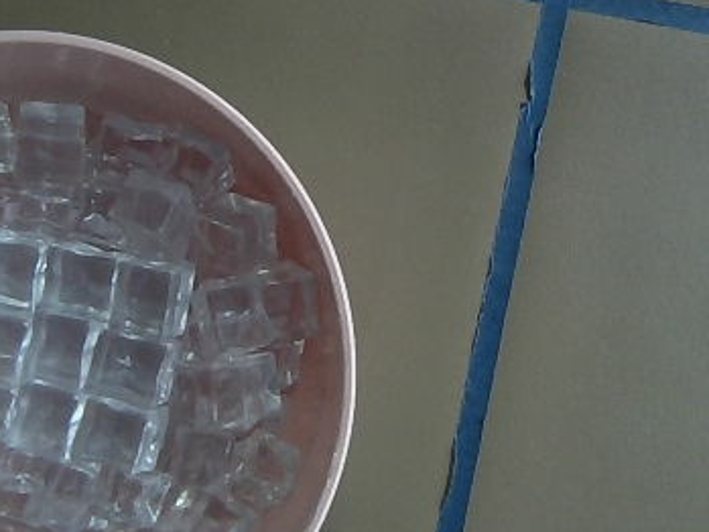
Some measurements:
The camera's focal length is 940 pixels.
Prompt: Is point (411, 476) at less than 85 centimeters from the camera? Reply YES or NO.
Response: YES.

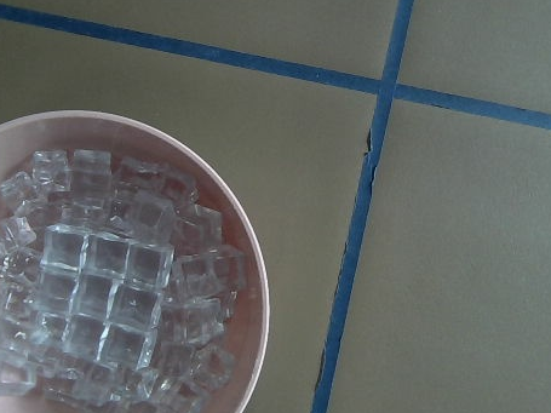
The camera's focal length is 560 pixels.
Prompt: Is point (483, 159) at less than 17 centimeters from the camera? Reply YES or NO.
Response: NO.

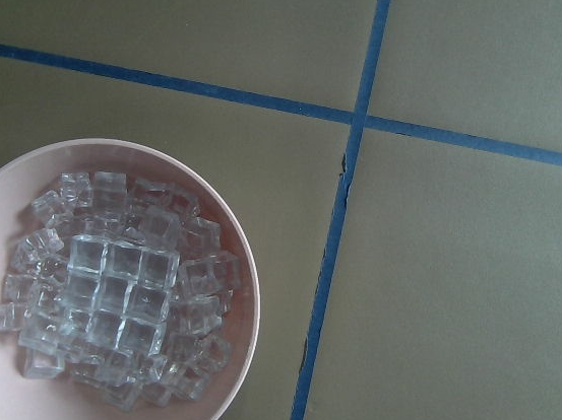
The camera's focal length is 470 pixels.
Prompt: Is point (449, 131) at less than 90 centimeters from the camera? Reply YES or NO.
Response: YES.

